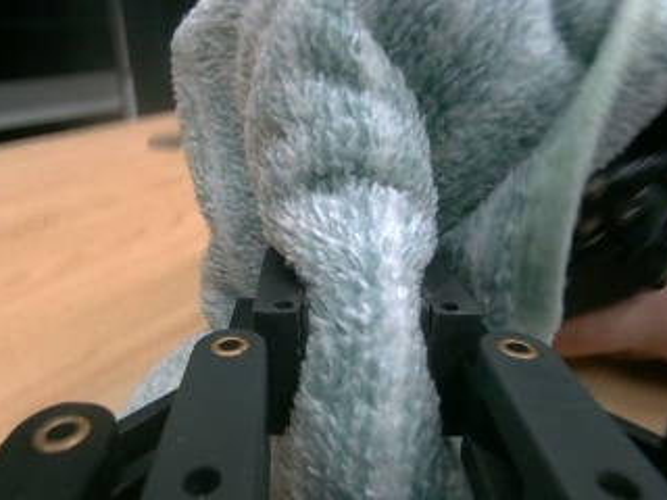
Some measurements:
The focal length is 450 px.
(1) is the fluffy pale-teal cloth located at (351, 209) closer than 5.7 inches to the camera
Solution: yes
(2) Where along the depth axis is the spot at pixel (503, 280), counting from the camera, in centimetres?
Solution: about 9.7 centimetres
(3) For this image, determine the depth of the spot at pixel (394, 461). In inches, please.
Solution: about 2.9 inches
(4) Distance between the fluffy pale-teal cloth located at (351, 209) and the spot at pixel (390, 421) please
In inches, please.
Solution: about 1.5 inches
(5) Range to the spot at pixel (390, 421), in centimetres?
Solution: about 7.5 centimetres
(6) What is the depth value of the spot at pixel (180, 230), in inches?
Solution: about 13.3 inches
